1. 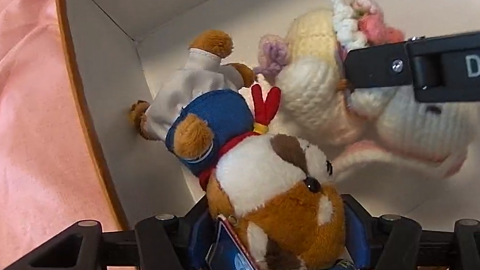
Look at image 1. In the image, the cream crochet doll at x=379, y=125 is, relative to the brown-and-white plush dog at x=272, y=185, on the right.
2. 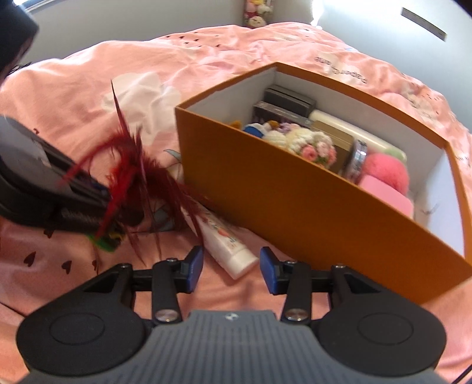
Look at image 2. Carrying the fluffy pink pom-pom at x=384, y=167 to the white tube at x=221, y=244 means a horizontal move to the left in the frame.
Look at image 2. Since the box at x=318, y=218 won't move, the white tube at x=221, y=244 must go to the right in the image to meet it.
